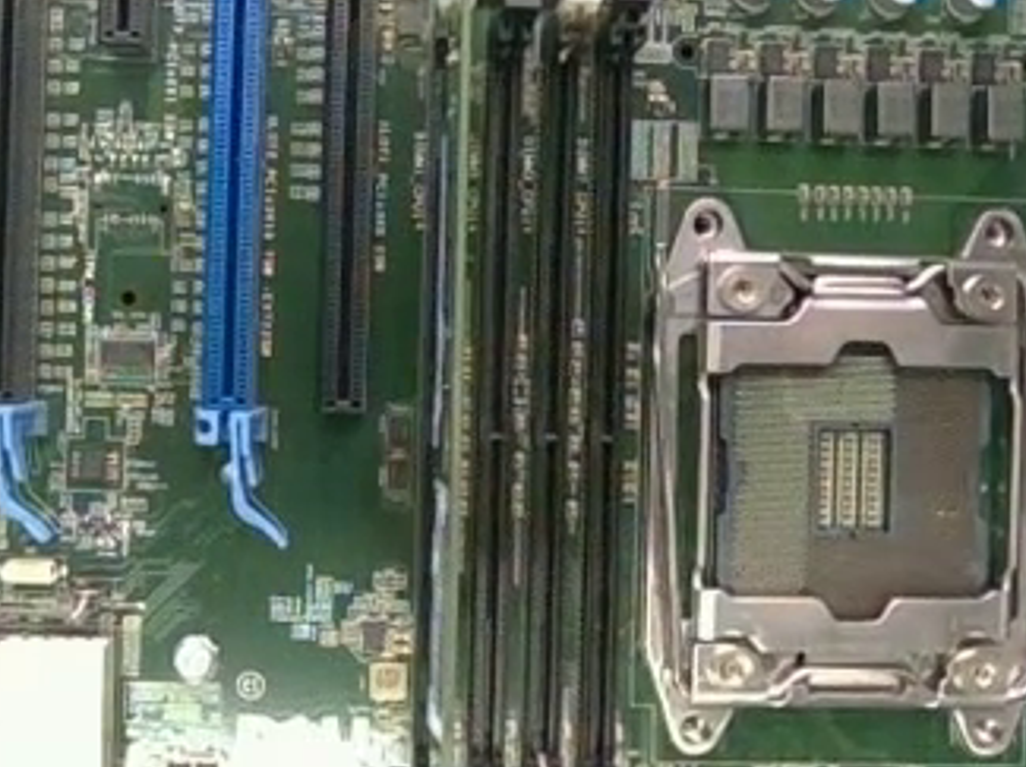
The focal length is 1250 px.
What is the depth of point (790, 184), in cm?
23.5
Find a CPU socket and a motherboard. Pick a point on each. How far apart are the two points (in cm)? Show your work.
CPU socket: pixel (850, 418), depth ≈ 23.2 cm
Motherboard: pixel (484, 228), depth ≈ 23.1 cm
Offset across the image ≈ 7.7 cm
Depth offset = 23.2 − 23.1 = 0.1 cm
Straight-line distance = √(offset across the image² + depth offset²) = √(7.7² + 0.1²) = 7.7 cm
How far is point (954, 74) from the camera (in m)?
0.236
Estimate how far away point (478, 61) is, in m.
0.231
